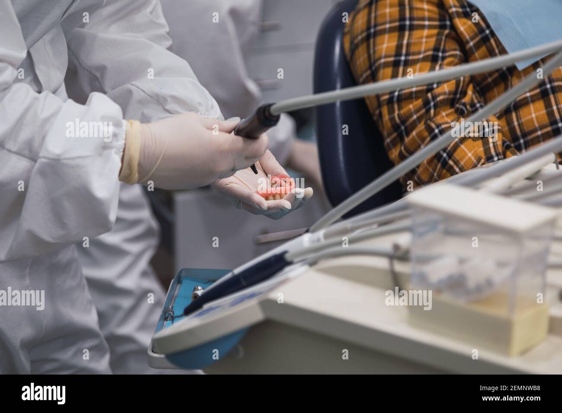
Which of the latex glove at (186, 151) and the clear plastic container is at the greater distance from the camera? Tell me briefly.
My answer is the latex glove.
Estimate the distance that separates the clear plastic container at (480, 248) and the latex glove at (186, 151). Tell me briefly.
That's roughly 44.0 centimetres.
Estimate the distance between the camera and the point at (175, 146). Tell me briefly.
112.1 centimetres.
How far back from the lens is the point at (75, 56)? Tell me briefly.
Around 139.6 centimetres.
